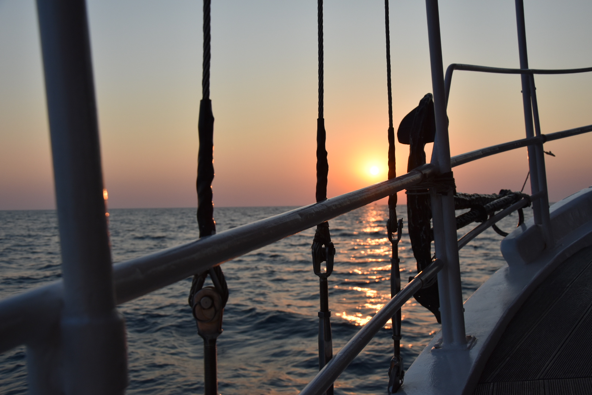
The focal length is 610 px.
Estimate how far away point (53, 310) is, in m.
0.707
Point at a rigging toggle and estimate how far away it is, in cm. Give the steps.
Position in the image: (322, 250)
Edge pixels: (322, 222), (322, 277)
Span in the image = 277 - 222 = 55 px
True span ≈ 11.5 cm
Distance = focal length · true span / span in the image = 610 · 11.5 / 55 = 127.5 cm
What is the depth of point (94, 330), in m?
0.711
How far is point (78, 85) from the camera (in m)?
0.700
